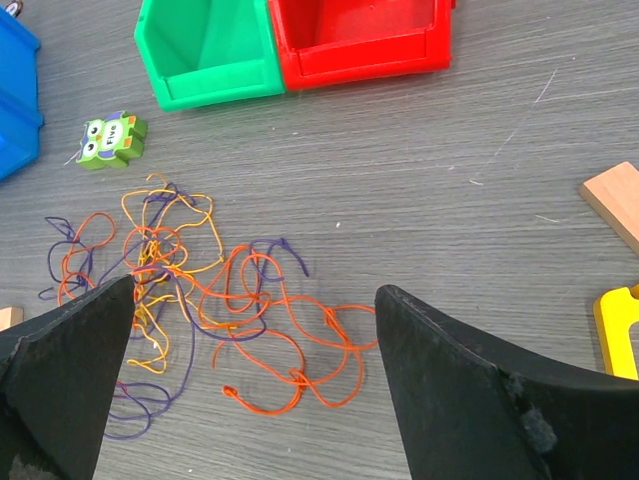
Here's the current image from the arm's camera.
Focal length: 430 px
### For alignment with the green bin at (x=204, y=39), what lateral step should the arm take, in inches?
2.2 in to the left

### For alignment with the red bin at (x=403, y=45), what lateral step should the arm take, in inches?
4.0 in to the right

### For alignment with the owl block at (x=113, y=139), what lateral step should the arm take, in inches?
5.6 in to the left

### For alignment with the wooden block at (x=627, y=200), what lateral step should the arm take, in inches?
8.1 in to the right

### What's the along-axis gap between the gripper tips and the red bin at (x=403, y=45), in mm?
about 209 mm

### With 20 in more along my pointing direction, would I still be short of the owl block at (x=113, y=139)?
no

